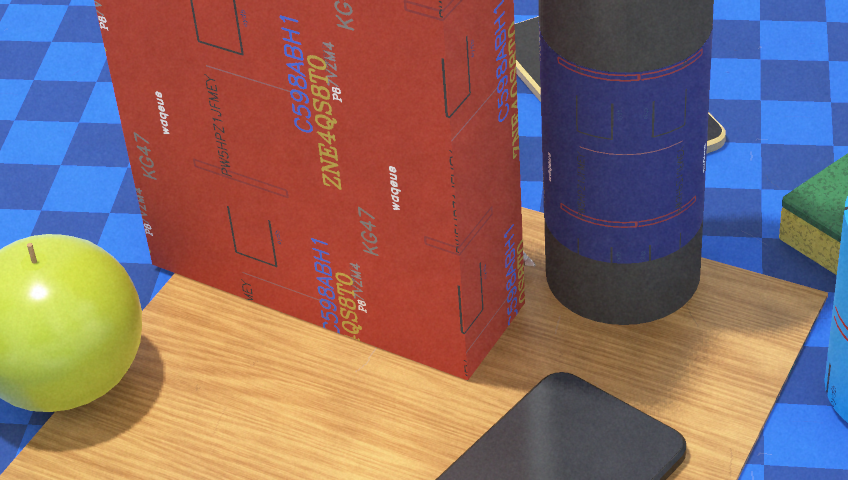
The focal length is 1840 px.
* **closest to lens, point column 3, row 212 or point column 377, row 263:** point column 377, row 263
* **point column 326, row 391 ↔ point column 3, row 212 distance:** 9.0 in
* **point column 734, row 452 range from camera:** 32.1 in
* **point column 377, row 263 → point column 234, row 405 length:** 3.8 in
